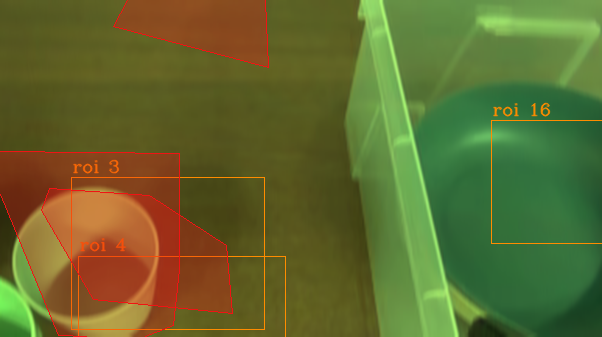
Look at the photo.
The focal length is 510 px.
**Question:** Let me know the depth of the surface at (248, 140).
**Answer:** about 16.5 inches

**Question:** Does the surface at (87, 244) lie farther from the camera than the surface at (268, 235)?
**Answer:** no

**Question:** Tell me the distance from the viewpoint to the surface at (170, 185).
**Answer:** about 15.1 inches

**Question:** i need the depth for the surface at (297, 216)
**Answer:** about 15.3 inches

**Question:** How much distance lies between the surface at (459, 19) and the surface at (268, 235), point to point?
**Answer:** about 8.1 inches

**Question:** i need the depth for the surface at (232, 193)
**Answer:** about 15.3 inches

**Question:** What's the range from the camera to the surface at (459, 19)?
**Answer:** about 14.8 inches

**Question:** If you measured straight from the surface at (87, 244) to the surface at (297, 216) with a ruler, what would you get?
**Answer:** about 6.1 inches

